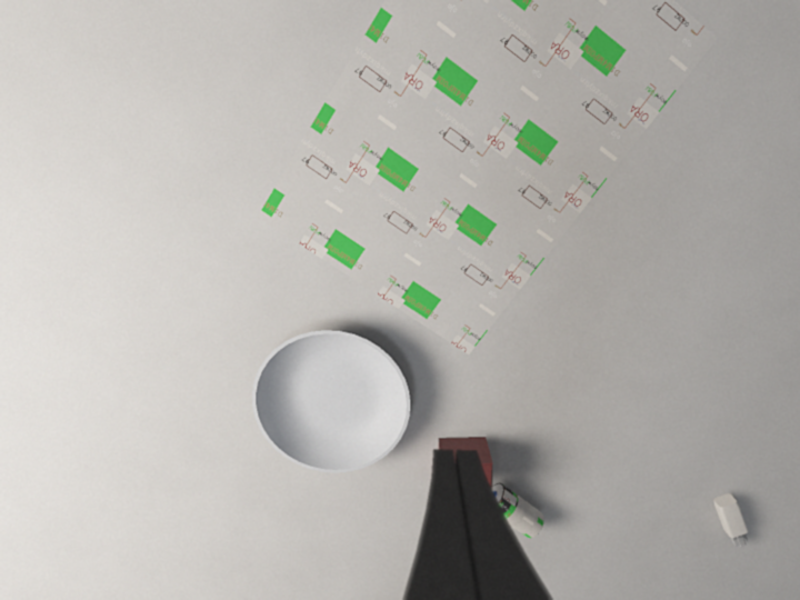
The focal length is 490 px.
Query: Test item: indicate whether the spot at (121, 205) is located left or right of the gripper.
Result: left
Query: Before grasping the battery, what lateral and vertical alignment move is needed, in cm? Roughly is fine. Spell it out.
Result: right by eight centimetres and down by twenty-five centimetres
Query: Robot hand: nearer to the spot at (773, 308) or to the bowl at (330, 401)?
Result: the bowl
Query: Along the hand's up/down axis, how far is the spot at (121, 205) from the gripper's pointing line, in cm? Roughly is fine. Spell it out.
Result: up by two centimetres
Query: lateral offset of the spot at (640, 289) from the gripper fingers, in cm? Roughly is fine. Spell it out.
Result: right by seventeen centimetres
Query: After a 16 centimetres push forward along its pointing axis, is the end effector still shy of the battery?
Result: yes
